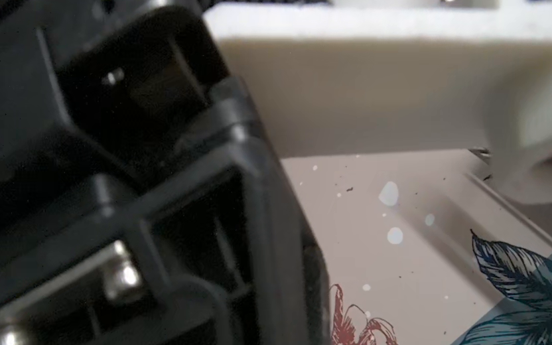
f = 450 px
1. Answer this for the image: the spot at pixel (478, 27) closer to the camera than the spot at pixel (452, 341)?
Yes.
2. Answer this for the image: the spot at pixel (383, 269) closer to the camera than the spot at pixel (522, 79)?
No.
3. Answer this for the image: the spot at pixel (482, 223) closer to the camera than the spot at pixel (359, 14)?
No.
